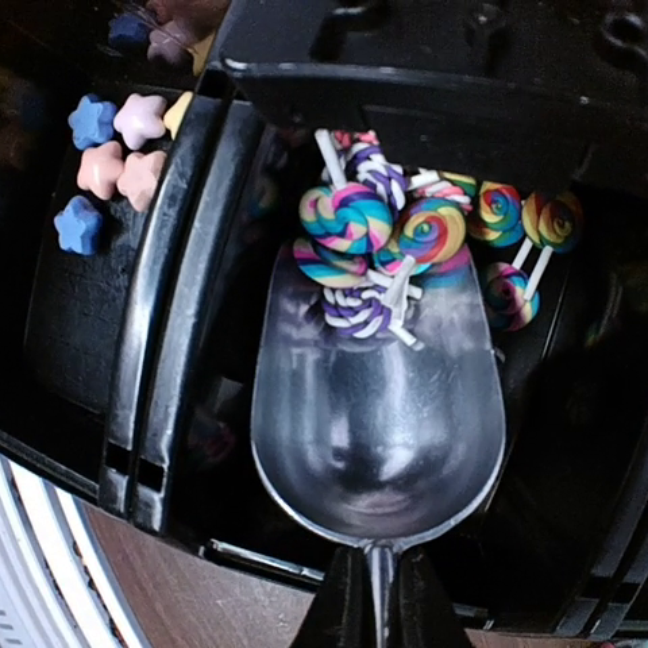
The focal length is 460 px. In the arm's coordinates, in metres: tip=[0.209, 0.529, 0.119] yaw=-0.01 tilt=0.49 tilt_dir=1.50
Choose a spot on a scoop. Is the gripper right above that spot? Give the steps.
Scoop: pixel (381, 432)
Going straight down, the gripper lands at: (381, 566)
Error right in the image ≈ 0.001 m
Error up in the image ≈ 0.028 m
Image right, in the arm's axes = (cos(yaw), sin(yaw)) = (cos(-0.01), sin(-0.01)) = (1.000, -0.010)
Image up, in the arm's axes = (-sin(yaw), cos(yaw)) = (0.010, 1.000)
Move = error right · image right + error up · image up = 0.001 · (1.000, -0.010) + 0.028 · (0.010, 1.000) = (0.001, 0.028) m
New position = tip + move = (0.209, 0.529) + (0.001, 0.028) = (0.210, 0.557) m
Distance to move = √(0.001² + 0.028²) = 0.028 m
Lined up (within 0.02 m)? 0.028 ≥ 0.02, so no
